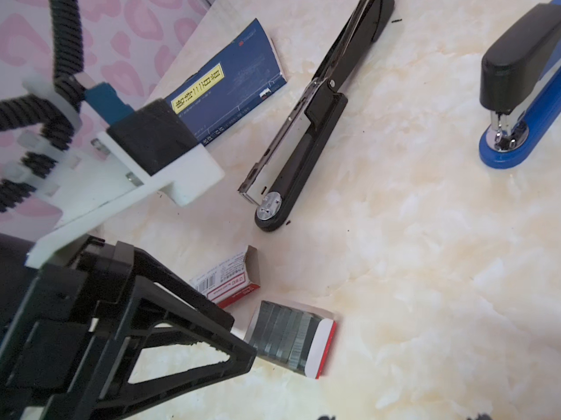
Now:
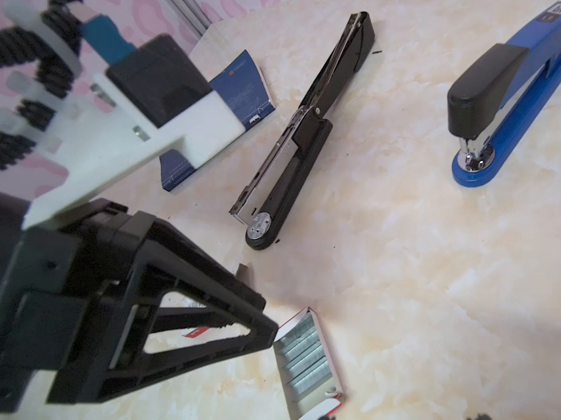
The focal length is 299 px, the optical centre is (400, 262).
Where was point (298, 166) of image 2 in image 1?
[310, 143]
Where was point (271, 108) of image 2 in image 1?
[283, 81]
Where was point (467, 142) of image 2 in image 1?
[499, 118]
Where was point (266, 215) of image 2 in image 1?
[276, 195]
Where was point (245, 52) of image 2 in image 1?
[255, 21]
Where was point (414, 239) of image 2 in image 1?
[436, 225]
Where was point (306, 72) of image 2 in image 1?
[320, 43]
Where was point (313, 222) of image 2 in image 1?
[326, 204]
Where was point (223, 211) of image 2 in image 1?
[231, 189]
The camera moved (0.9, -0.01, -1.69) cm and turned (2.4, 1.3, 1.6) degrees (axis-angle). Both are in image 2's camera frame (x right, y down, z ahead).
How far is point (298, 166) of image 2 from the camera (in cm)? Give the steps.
Same point in image 1: (310, 143)
Lens distortion: small, but non-square pixels can throw off triangulation
Estimated depth ~ 31.4 cm
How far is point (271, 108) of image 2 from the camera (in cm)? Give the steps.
Same point in image 1: (283, 81)
Lens distortion: small, but non-square pixels can throw off triangulation
Estimated depth ~ 39.0 cm
